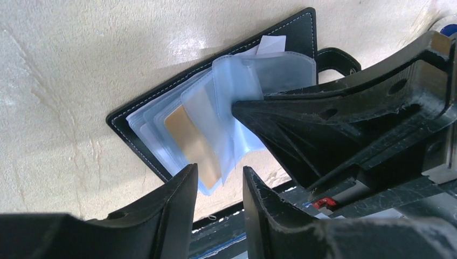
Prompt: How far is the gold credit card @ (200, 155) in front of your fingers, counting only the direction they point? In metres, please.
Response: 0.022 metres

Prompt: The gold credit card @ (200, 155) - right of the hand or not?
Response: Nope

